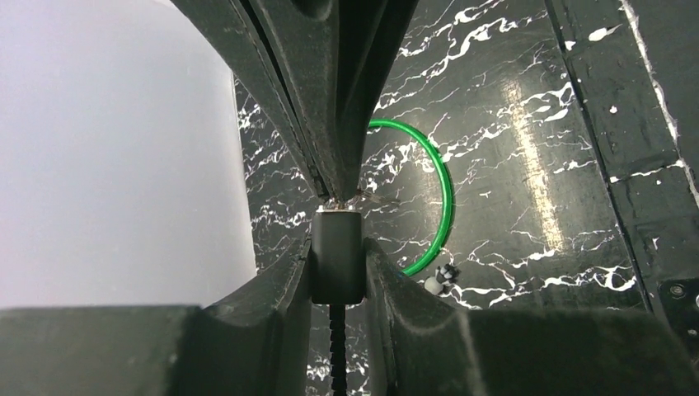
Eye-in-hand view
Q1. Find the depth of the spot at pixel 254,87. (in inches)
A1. 3.8 inches

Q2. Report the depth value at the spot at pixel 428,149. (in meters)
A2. 0.541 meters

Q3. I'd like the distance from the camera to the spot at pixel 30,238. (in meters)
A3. 0.582 meters

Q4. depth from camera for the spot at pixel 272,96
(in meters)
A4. 0.097 meters

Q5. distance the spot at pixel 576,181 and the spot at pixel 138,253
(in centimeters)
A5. 74.3 centimeters

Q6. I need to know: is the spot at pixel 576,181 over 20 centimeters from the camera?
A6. yes

